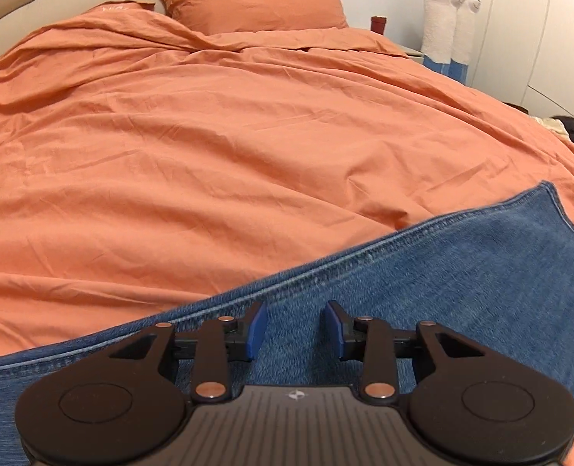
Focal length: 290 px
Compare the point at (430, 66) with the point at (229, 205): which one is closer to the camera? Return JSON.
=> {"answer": "point at (229, 205)"}
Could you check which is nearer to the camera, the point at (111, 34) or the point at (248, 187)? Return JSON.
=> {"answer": "point at (248, 187)"}
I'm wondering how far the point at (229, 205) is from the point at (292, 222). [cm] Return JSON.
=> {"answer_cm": 5.1}
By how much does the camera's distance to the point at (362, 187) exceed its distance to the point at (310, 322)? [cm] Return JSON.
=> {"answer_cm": 9.5}
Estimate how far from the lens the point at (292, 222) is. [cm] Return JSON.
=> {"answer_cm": 20.8}
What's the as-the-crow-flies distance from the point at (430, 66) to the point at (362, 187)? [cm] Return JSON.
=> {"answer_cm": 154.3}
